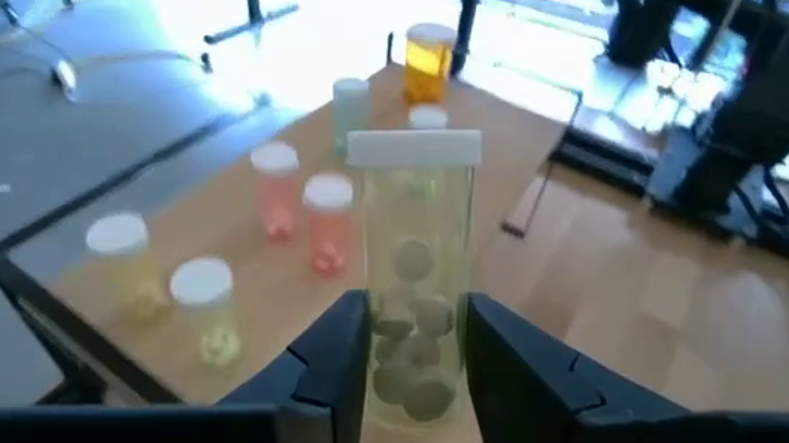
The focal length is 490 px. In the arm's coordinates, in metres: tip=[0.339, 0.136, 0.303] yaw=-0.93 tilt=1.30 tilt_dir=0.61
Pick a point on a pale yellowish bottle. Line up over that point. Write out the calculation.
Pale yellowish bottle: pixel (410, 249)
Where the gripper would land: (417, 322)
Gap right in the picture ≈ -0.005 m
Gap up in the picture ≈ 0.002 m
Picture right, in the arm's axes = (cos(yaw), sin(yaw)) = (cos(-0.93), sin(-0.93)) = (0.598, -0.802)
Picture up, in the arm's axes = (-sin(yaw), cos(yaw)) = (0.802, 0.598)
Move = gap right × picture right + gap up × picture up = -0.005 × (0.598, -0.802) + 0.002 × (0.802, 0.598) = (-0.001, 0.005) m
Target = tip + move = (0.339, 0.136) + (-0.001, 0.005) = (0.338, 0.141) m
Length of the move = √((-0.001)² + 0.005²) = 0.005 m
Lined up to begin with (within 0.02 m)? 0.005 < 0.02, so yes
